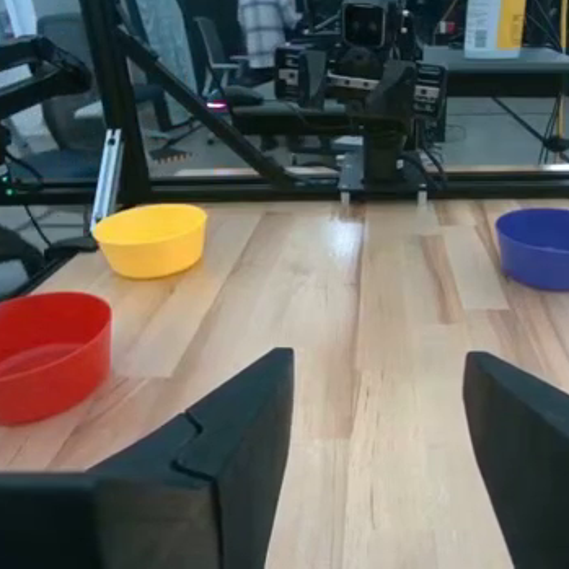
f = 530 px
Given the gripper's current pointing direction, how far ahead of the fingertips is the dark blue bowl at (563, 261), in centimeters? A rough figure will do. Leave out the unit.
36
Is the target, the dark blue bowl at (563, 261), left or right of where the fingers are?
right
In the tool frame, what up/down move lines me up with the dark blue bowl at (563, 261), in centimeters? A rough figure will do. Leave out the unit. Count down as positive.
10
